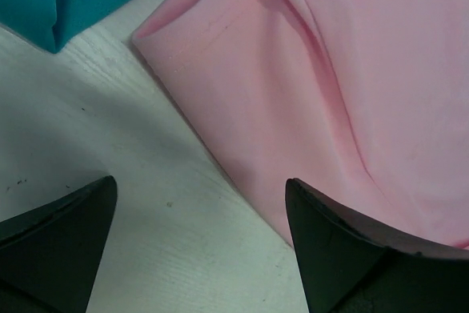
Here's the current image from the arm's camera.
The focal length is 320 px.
Question: Which half of the photo should I crop off to keep the pink hem at 341,70, right or left?
Answer: left

Question: I want a half-size crop that includes the pink hem at 341,70. Which half do I discard, left or right?
Answer: left

